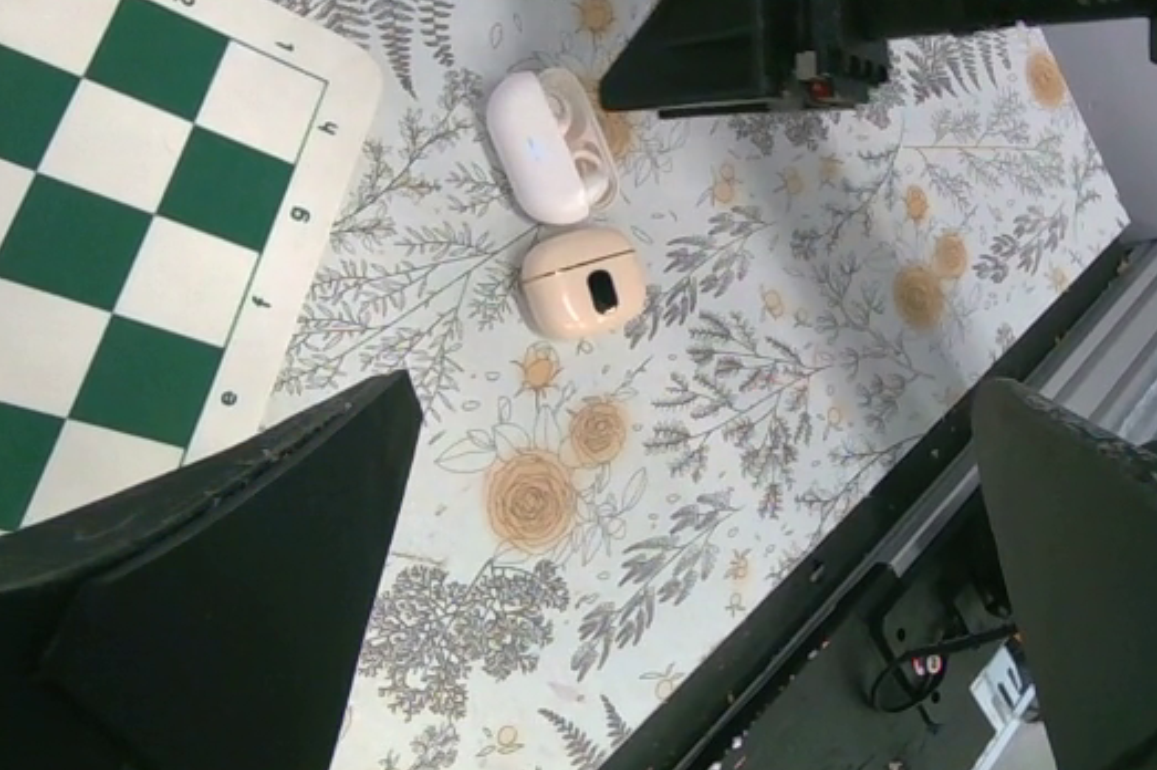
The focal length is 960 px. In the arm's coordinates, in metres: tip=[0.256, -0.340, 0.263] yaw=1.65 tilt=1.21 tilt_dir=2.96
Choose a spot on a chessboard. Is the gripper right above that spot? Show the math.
Chessboard: at (63, 129)
Where the gripper would land: (306, 469)
Error right in the image ≈ -0.092 m
Error up in the image ≈ 0.110 m
Image right, in the arm's axes = (cos(yaw), sin(yaw)) = (cos(1.65), sin(1.65)) = (-0.079, 0.997)
Image up, in the arm's axes = (-sin(yaw), cos(yaw)) = (-0.997, -0.079)
Move = error right · image right + error up · image up = -0.092 · (-0.079, 0.997) + 0.110 · (-0.997, -0.079) = (-0.102, -0.100) m
Target = tip + move = (0.256, -0.340) + (-0.102, -0.100) = (0.154, -0.440) m
Length of the move = √((-0.102)² + (-0.100)²) = 0.143 m
Lined up (within 0.02 m)? 0.143 ≥ 0.02, so no
